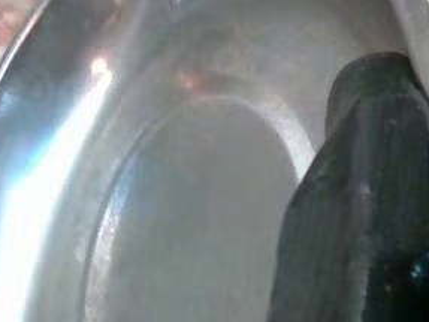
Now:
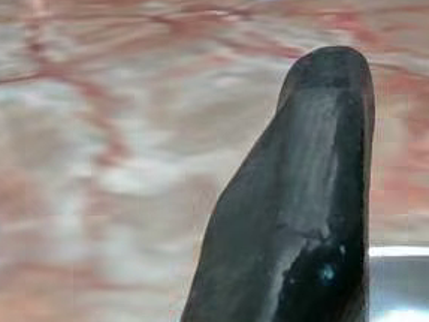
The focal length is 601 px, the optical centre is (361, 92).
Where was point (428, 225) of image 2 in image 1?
hidden
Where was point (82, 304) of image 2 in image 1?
hidden
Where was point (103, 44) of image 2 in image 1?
out of view
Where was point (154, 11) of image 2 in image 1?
out of view
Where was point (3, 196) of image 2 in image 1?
out of view
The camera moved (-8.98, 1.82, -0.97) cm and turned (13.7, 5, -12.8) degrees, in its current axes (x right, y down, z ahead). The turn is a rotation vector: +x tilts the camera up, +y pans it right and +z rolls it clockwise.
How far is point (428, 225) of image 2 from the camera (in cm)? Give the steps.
Match in image 1: hidden, so can't triangulate
Depth: about 29.3 cm
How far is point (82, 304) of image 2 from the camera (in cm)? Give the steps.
Match in image 1: hidden, so can't triangulate
Depth: about 24.9 cm
